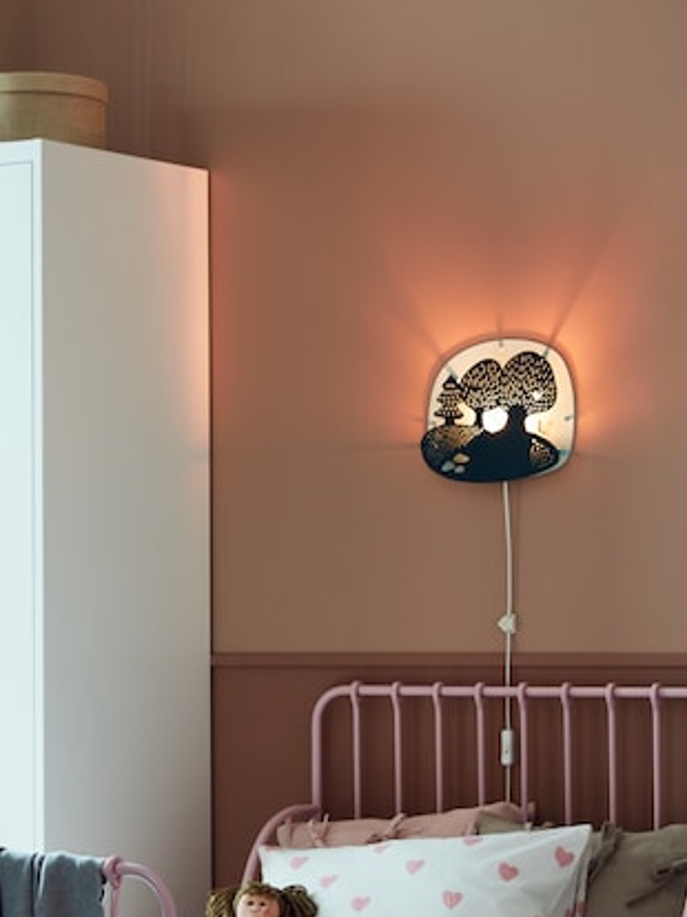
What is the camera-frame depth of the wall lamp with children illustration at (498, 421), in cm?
531.6
